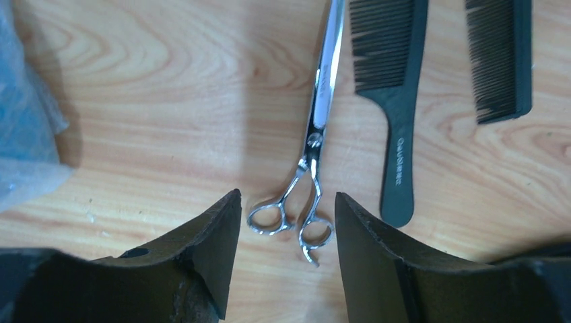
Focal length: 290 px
### Is the black comb near x=498, y=19 further left than the gripper is? True or false?
False

### Would the hand remain short of the black comb near x=498, y=19 following a 1 inch forward move along its axis? True or false?
True

